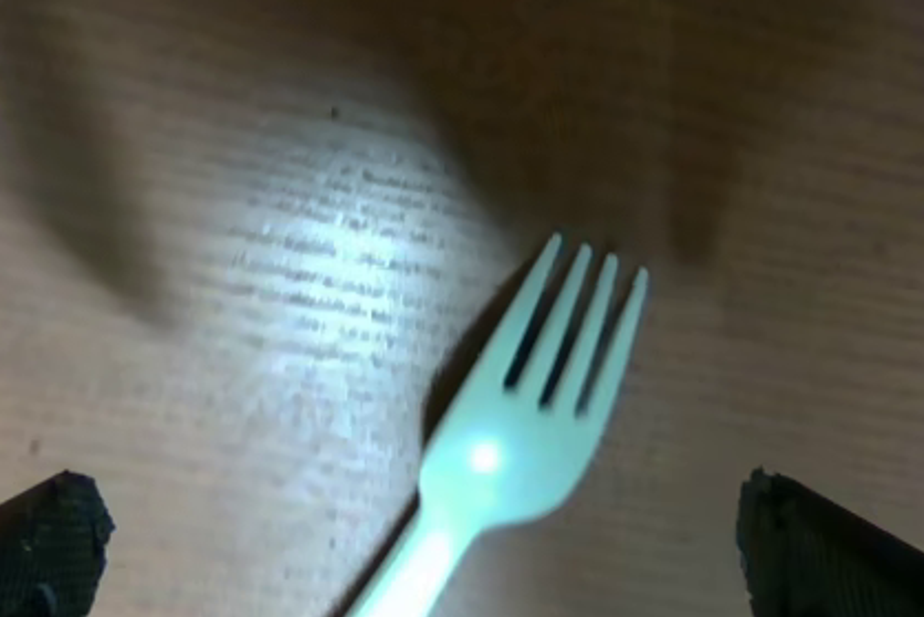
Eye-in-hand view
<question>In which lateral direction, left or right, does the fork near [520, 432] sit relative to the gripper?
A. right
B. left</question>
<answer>A</answer>
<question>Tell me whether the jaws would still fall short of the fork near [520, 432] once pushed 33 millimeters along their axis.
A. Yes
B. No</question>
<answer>B</answer>
